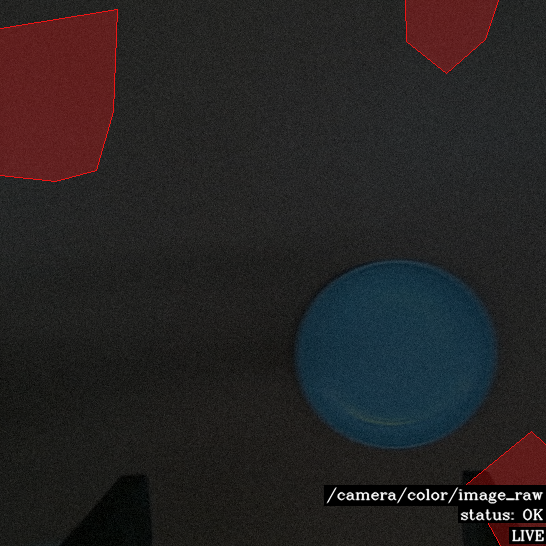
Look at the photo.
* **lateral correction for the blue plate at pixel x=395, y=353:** Right.
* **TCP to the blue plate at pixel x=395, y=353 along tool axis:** 38 cm.
